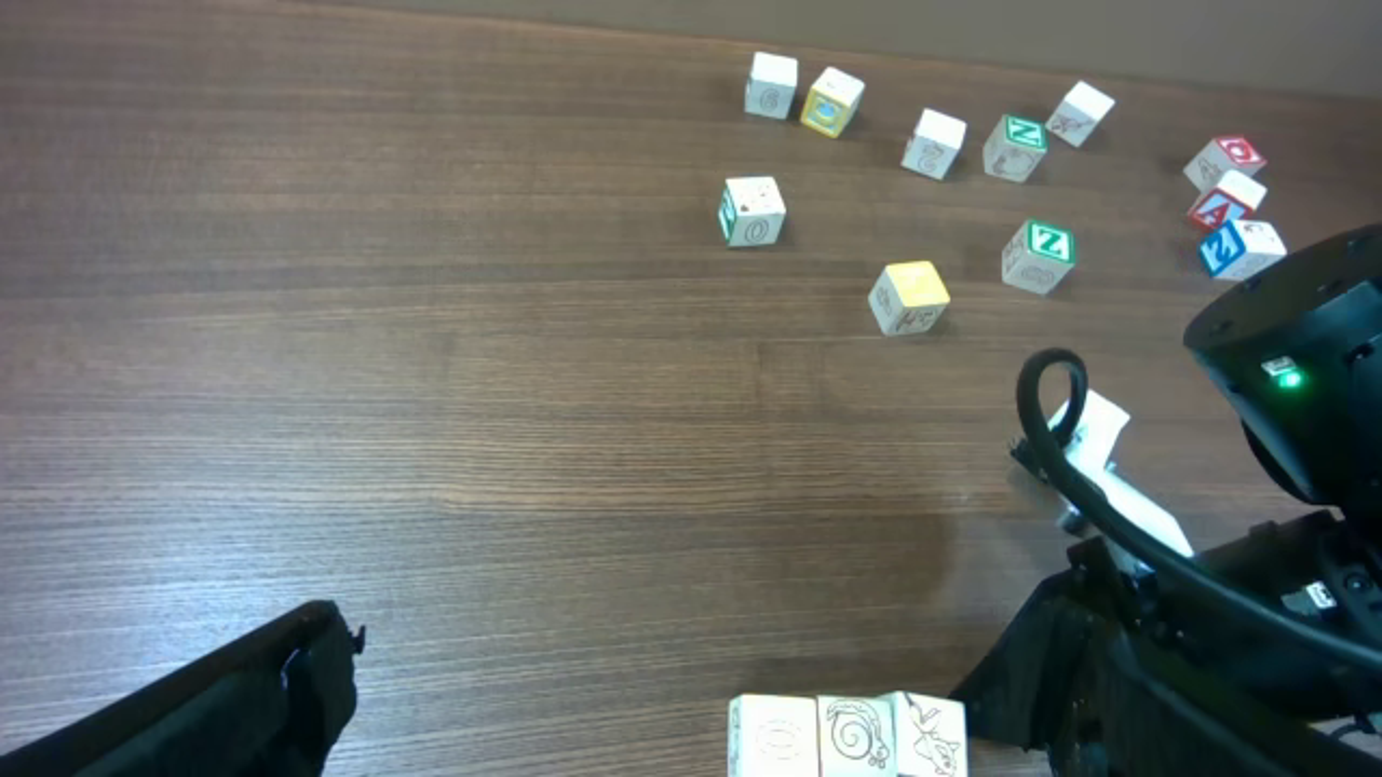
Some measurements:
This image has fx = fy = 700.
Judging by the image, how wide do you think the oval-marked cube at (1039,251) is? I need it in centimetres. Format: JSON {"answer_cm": 4.2}
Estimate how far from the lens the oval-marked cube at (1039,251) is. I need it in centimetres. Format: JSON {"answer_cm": 42.4}
